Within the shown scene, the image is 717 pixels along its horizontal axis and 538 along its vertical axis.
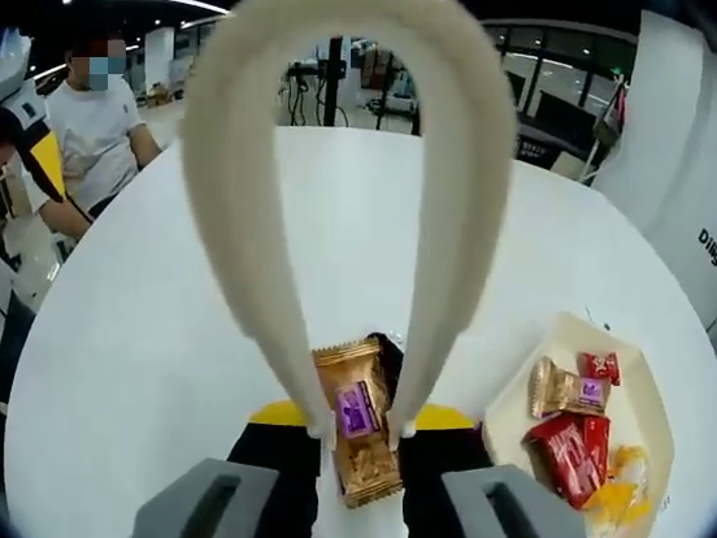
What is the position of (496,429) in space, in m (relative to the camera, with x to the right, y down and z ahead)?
(0.081, 0.093, 0.125)

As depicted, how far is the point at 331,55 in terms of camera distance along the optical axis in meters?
0.609

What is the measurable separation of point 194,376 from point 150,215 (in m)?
0.210

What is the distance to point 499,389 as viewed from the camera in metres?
0.150

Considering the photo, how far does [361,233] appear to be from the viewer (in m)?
0.248

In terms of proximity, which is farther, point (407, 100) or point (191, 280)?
point (407, 100)

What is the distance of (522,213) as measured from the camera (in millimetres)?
341

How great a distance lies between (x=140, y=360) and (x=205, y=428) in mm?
67

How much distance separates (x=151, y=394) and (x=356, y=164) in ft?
1.153

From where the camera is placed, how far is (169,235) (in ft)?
0.707

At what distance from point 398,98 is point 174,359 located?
13.795 ft

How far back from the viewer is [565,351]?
0.161 m

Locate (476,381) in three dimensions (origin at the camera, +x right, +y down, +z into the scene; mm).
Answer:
(76, 71, 154)

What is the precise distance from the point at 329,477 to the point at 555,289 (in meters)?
0.265

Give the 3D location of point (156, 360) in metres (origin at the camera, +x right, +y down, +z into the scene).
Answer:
(-0.128, 0.057, 0.132)

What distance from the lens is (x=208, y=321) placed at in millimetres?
160

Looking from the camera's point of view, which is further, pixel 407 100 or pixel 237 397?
pixel 407 100

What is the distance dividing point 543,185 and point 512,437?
551 mm

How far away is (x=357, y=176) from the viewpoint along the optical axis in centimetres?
33.6

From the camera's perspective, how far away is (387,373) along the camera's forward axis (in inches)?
5.49

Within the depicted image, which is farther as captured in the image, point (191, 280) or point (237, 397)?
point (191, 280)

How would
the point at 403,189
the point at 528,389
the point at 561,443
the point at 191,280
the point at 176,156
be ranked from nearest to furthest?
the point at 561,443 < the point at 528,389 < the point at 191,280 < the point at 403,189 < the point at 176,156

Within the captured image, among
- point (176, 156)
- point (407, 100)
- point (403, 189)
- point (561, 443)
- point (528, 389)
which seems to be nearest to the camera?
point (561, 443)
